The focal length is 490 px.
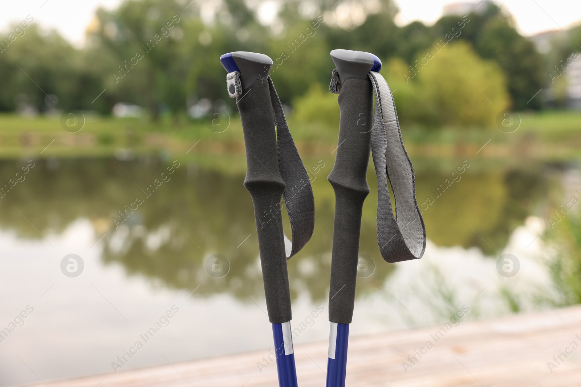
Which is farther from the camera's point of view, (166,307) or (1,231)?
(1,231)

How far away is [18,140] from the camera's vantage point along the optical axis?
1594 cm

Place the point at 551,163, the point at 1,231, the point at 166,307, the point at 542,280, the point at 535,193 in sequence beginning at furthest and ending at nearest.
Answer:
1. the point at 551,163
2. the point at 535,193
3. the point at 1,231
4. the point at 166,307
5. the point at 542,280

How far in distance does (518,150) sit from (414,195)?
50.1 feet

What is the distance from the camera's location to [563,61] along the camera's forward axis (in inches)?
468

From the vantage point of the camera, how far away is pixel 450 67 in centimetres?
1548

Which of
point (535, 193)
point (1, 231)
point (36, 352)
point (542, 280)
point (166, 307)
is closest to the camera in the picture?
point (542, 280)

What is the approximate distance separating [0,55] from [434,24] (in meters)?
14.9

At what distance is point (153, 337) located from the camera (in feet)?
12.9

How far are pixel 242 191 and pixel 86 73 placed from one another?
31.5 feet

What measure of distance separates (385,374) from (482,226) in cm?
619

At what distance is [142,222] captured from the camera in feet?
25.7

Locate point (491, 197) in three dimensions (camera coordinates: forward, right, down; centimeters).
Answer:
(880, 360, 7)

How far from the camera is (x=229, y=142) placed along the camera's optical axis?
13555mm

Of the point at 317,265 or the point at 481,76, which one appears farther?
the point at 481,76

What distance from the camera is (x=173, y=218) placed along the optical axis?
7660mm

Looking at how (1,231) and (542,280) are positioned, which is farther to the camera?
(1,231)

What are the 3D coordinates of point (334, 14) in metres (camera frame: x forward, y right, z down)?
(15.96, 1.42, -5.84)

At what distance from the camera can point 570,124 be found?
17.6 metres

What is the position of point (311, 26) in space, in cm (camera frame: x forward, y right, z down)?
(1351, 59, -461)

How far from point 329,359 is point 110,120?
17784 mm

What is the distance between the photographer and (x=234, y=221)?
723 centimetres

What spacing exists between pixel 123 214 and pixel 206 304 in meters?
4.47
